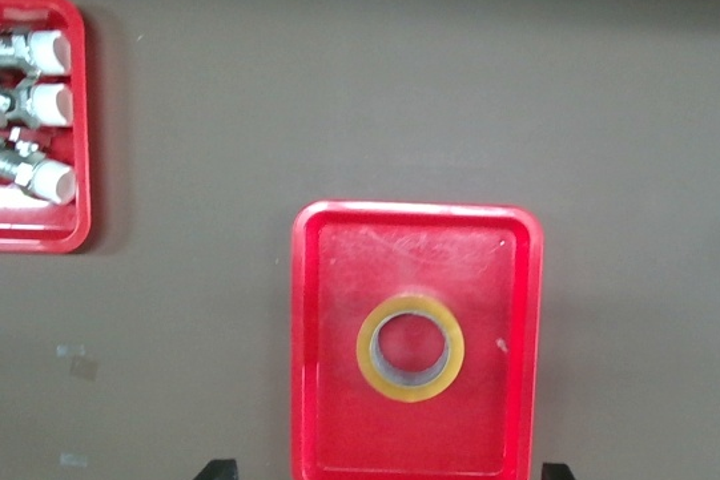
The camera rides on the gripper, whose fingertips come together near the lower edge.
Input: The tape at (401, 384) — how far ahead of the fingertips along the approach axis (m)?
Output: 0.373
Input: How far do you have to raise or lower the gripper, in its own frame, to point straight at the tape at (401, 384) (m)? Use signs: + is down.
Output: 0.086
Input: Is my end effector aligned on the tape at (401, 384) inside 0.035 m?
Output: No.
